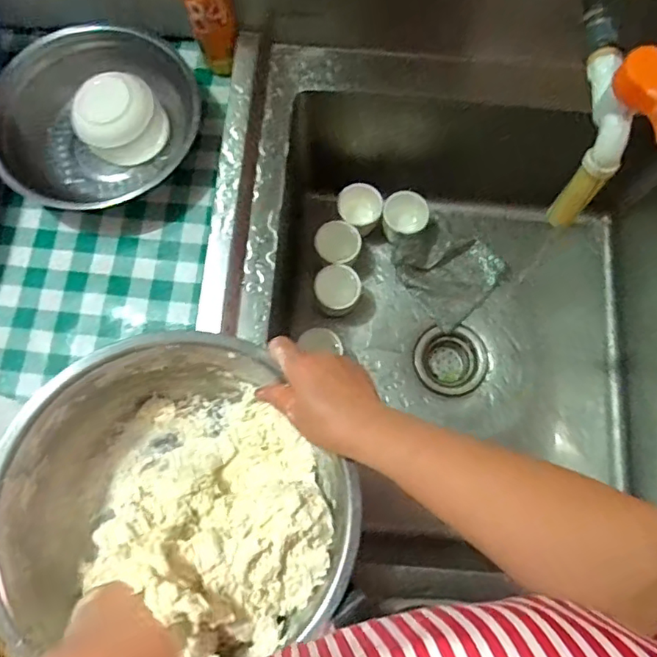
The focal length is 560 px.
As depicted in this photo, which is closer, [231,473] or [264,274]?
[231,473]

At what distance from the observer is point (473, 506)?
36.8 centimetres

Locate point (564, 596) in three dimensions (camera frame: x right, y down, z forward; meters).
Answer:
(0.138, 0.156, 0.325)

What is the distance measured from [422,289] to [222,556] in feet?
1.82

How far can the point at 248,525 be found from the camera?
470 millimetres

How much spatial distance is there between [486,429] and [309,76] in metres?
0.53

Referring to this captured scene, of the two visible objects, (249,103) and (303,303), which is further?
(303,303)

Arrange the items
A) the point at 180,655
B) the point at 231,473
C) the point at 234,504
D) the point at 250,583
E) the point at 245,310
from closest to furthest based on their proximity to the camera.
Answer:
the point at 180,655
the point at 250,583
the point at 234,504
the point at 231,473
the point at 245,310

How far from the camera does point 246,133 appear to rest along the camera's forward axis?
0.64m

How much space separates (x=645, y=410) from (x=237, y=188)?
2.057 ft

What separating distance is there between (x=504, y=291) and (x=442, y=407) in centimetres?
21.5

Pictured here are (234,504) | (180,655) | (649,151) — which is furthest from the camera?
(649,151)

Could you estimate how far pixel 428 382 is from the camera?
0.86 m

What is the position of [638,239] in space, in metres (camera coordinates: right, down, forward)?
(0.490, -0.140, 0.881)

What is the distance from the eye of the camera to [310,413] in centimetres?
43.7

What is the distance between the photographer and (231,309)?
600 mm

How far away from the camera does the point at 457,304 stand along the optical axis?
88.0cm

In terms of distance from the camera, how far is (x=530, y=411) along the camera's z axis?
2.714 feet

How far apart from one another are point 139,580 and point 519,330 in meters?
0.67

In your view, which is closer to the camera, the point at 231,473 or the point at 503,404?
the point at 231,473

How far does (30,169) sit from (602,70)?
2.065 feet

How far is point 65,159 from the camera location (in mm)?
709

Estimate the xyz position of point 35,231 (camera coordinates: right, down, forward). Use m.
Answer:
(-0.353, -0.117, 0.673)
